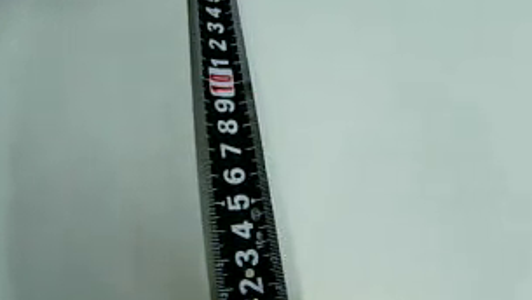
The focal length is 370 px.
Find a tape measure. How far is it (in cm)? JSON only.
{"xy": [241, 231], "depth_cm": 11.6}
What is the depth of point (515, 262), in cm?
13.0
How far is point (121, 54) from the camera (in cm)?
16.3
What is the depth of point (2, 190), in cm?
14.0
